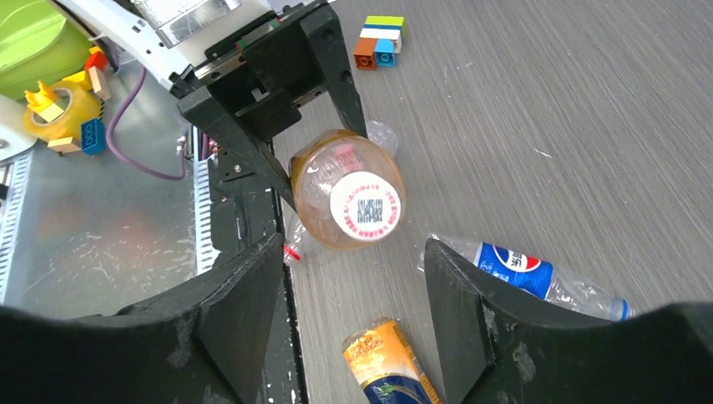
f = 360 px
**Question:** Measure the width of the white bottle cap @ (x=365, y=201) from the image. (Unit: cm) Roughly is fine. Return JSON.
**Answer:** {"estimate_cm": 3}

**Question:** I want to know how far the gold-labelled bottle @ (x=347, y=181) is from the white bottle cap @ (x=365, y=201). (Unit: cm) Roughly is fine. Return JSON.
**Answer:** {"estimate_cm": 1}

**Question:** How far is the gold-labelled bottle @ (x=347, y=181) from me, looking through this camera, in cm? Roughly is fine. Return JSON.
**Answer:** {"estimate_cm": 16}

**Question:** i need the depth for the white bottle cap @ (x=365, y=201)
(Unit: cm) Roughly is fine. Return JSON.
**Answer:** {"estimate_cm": 16}

